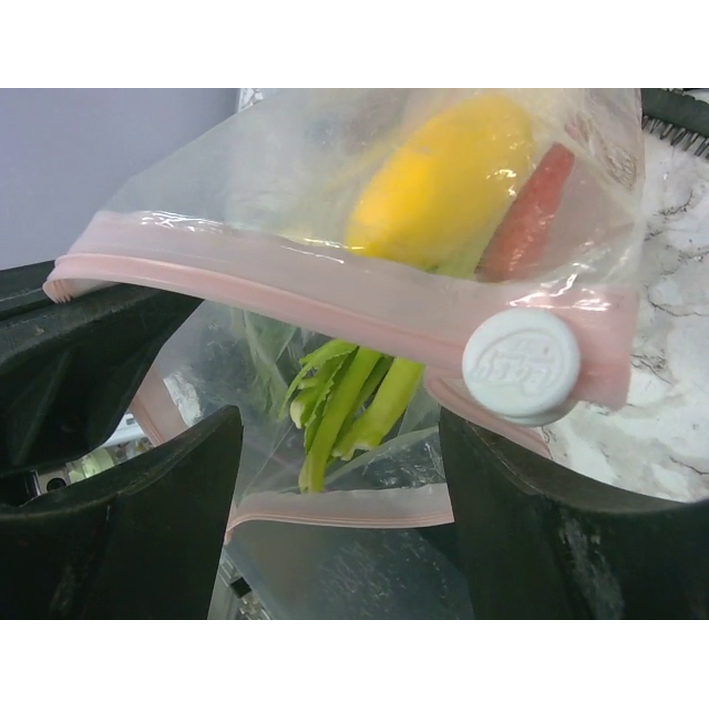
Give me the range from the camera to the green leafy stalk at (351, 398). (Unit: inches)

8.0 inches.

